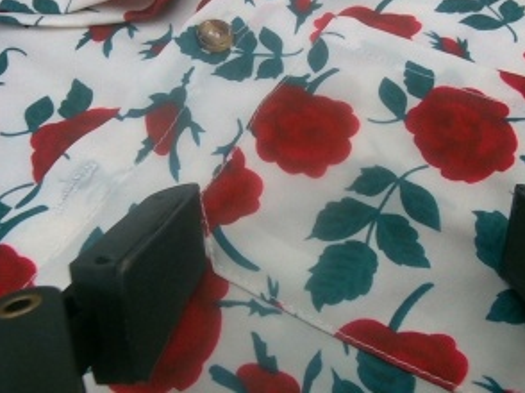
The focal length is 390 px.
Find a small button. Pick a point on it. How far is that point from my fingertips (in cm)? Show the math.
Where the fingertips would meet: pixel (347, 201), depth ≈ 11.2 cm
Small button: pixel (211, 33), depth ≈ 13.7 cm
Ahead = object depth - fingertip depth = 13.7 - 11.2 = 2.5 cm
Right of the fingertips ≈ -4.6 cm
Down from the fingertips ≈ -5.8 cm
Total distance = sqrt(ahead^2 + right^2 + down^2) = sqrt(2.5^2 + (-4.6)^2 + (-5.8)^2) = 7.8 cm
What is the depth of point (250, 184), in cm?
9.7
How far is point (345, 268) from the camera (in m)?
0.088
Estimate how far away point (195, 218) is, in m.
0.084
